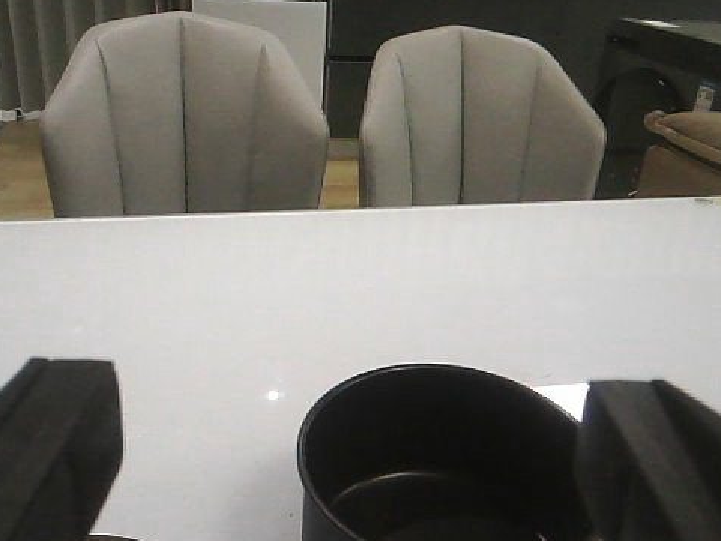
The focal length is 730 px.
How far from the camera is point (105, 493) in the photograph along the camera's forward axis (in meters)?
0.101

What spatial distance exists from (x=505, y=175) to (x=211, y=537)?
1113mm

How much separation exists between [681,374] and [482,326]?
0.178 meters

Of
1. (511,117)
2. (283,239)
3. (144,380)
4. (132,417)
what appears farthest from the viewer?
(511,117)

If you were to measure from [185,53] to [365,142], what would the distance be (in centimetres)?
36.5

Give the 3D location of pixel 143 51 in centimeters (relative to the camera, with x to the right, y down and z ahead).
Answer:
(-38.0, -38.3, 128.0)

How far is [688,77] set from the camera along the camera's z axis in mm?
2034

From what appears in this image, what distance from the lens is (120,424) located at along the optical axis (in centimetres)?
10.5

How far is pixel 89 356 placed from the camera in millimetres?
627

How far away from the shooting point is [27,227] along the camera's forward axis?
84.4 centimetres

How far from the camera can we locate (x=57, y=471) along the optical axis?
85 millimetres

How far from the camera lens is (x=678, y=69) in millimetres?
2074

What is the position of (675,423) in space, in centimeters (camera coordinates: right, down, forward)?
(3.9, 1.9, 9.3)

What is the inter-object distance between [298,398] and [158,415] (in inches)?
4.24

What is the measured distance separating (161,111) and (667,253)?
34.44 inches

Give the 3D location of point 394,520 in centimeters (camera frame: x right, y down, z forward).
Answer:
(2.1, 15.9, 47.7)

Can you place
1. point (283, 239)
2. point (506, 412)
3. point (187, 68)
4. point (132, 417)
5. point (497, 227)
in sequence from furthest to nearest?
1. point (187, 68)
2. point (497, 227)
3. point (283, 239)
4. point (132, 417)
5. point (506, 412)

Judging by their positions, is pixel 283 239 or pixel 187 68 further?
pixel 187 68

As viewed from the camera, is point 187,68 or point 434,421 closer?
point 434,421

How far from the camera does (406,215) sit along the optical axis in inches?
37.63

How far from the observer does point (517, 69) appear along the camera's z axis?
4.634ft

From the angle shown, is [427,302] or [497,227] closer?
[427,302]

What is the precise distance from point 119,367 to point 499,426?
32.1 centimetres
